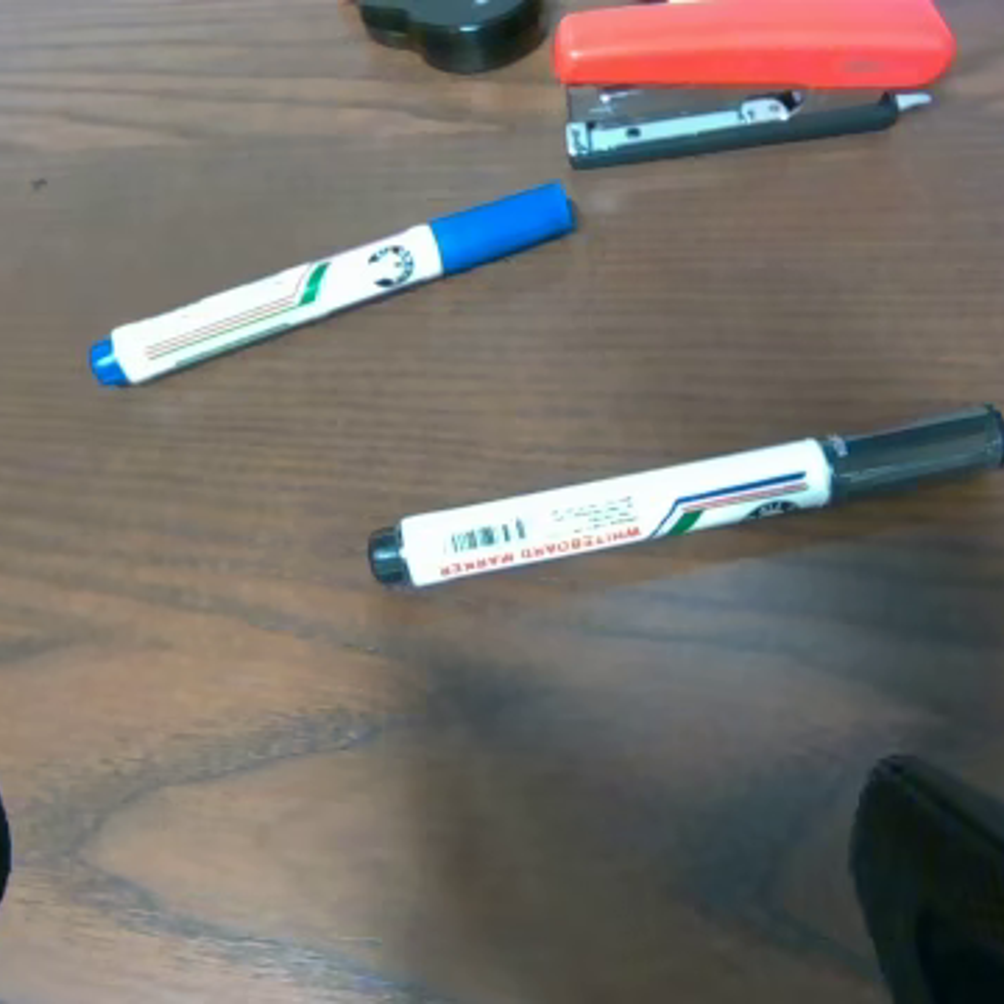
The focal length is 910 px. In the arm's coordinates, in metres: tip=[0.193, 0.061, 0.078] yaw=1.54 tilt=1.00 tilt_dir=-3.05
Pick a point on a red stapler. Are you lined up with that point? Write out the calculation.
Red stapler: pixel (715, 73)
Going straight down, the gripper lands at: (509, 933)
Offset right in the image ≈ 0.068 m
Offset up in the image ≈ 0.205 m
Image right, in the arm's axes = (cos(yaw), sin(yaw)) = (cos(1.54), sin(1.54)) = (0.031, 1.000)
Image up, in the arm's axes = (-sin(yaw), cos(yaw)) = (-1.000, 0.031)
Move = offset right × image right + offset up × image up = 0.068 × (0.031, 1.000) + 0.205 × (-1.000, 0.031) = (-0.203, 0.074) m
Goal = tip + move = (0.193, 0.061) + (-0.203, 0.074) = (-0.010, 0.135) m
Distance to move = √((-0.203)² + 0.074²) = 0.216 m
Lined up (within 0.02 m)? 0.216 ≥ 0.02, so no
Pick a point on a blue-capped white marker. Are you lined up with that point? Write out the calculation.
Blue-capped white marker: pixel (478, 235)
Going straight down, the gripper lands at: (509, 933)
Offset right in the image ≈ 0.001 m
Offset up in the image ≈ 0.171 m
Image right, in the arm's axes = (cos(yaw), sin(yaw)) = (cos(1.54), sin(1.54)) = (0.031, 1.000)
Image up, in the arm's axes = (-sin(yaw), cos(yaw)) = (-1.000, 0.031)
Move = offset right × image right + offset up × image up = 0.001 × (0.031, 1.000) + 0.171 × (-1.000, 0.031) = (-0.171, 0.006) m
Goal = tip + move = (0.193, 0.061) + (-0.171, 0.006) = (0.022, 0.067) m
Distance to move = √((-0.171)² + 0.006²) = 0.171 m
Lined up (within 0.02 m)? 0.171 ≥ 0.02, so no
